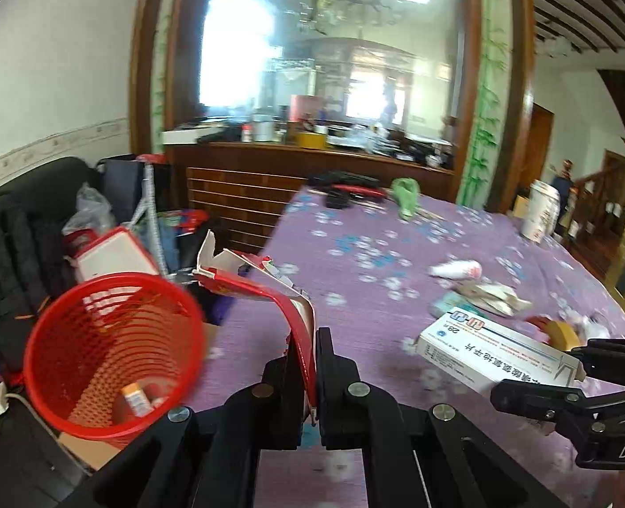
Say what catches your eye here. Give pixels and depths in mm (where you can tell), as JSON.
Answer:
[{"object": "small bottle", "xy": [135, 400], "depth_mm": 249}, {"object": "paper cup", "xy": [542, 210]}, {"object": "black sofa", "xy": [57, 180]}, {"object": "box", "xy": [488, 356], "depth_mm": 130}, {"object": "red mesh basket", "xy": [108, 352]}]

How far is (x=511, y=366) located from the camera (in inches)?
4.66

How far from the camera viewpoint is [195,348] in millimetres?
211

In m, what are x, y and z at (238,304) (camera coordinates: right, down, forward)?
(-0.088, 0.060, 0.313)

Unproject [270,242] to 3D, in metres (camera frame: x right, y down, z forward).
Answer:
(-0.070, -0.020, 0.457)

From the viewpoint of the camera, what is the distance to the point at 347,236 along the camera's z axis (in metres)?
0.503

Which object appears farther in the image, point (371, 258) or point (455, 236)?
point (455, 236)

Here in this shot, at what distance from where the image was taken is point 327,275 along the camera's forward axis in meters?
0.387

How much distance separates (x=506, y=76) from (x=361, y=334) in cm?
124.5

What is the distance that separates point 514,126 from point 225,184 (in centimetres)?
122.9

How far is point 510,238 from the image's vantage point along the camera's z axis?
2.043ft

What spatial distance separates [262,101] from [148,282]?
1.060m

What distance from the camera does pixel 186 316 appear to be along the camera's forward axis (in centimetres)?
26.5

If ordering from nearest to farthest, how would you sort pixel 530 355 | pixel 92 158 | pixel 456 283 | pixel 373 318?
pixel 530 355
pixel 373 318
pixel 456 283
pixel 92 158

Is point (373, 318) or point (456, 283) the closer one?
point (373, 318)

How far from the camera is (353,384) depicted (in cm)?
8.0

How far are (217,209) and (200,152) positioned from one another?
264mm

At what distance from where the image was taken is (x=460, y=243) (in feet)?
1.764
